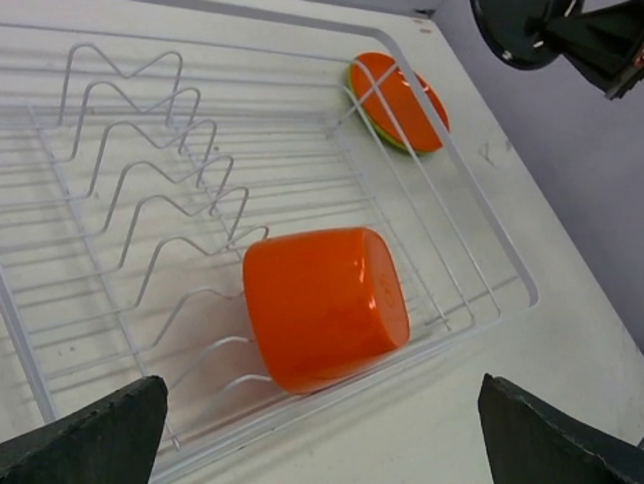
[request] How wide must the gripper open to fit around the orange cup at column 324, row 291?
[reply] ~10.3 centimeters
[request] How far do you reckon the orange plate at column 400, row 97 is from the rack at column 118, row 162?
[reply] ~40.1 centimeters
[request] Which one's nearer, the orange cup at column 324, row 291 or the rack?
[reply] the orange cup
